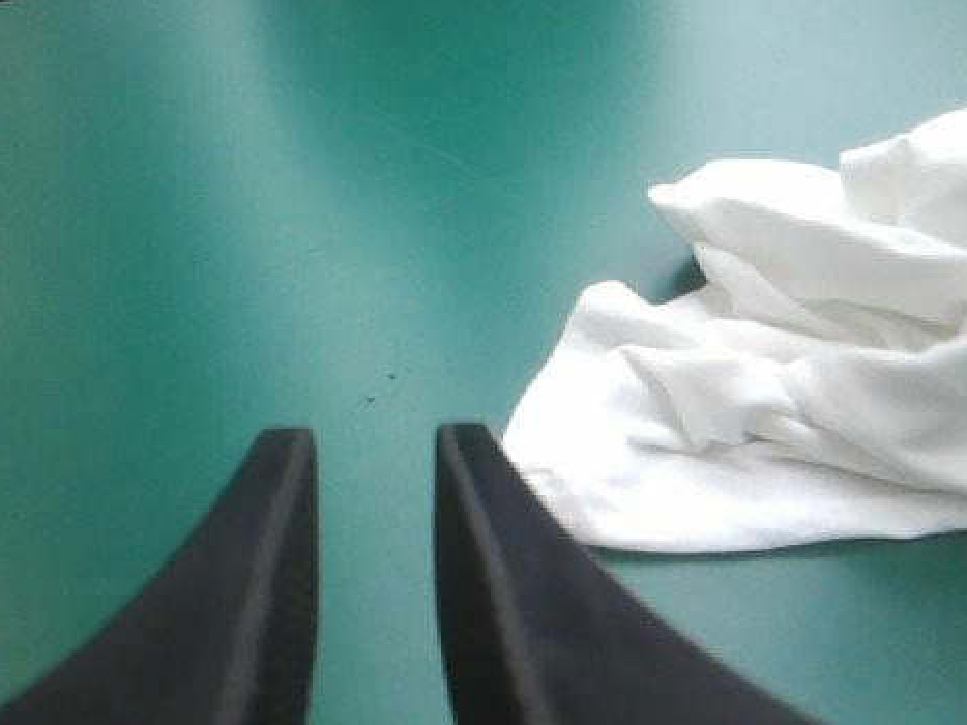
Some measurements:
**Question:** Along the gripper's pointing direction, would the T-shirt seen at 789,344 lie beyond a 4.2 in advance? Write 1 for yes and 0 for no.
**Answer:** 1

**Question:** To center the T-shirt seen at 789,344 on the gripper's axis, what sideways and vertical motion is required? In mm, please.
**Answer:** right: 145 mm and down: 90 mm

